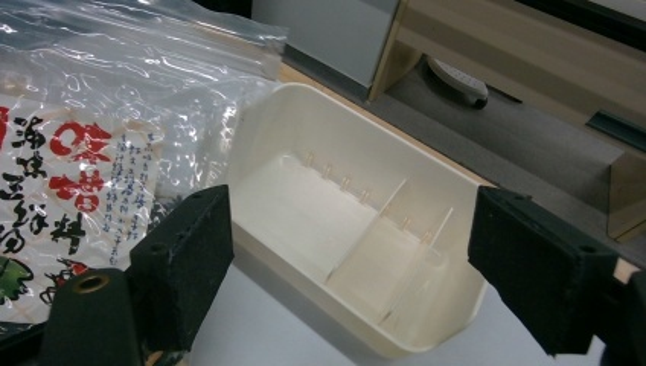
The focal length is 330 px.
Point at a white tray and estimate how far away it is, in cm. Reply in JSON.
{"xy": [305, 95], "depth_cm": 32.6}
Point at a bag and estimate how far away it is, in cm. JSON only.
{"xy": [98, 153], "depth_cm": 18.3}
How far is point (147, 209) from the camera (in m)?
0.19
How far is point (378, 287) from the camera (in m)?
0.29
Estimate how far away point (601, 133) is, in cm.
112.9
